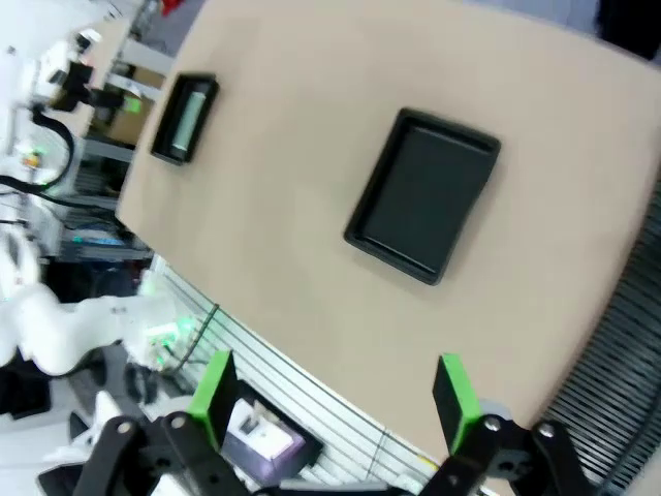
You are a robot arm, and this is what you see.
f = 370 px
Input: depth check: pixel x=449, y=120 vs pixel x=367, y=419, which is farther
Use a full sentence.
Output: Between pixel x=449, y=120 and pixel x=367, y=419, the more distant from the lens is pixel x=367, y=419.
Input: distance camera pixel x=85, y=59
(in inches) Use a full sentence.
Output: The camera sees pixel x=85, y=59 at a depth of 55.5 inches.
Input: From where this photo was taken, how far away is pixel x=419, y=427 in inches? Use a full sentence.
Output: Along the camera's viewing axis, pixel x=419, y=427 is 17.6 inches out.
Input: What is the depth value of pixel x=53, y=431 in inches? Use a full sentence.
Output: Pixel x=53, y=431 lies at roughly 68.9 inches from the camera.
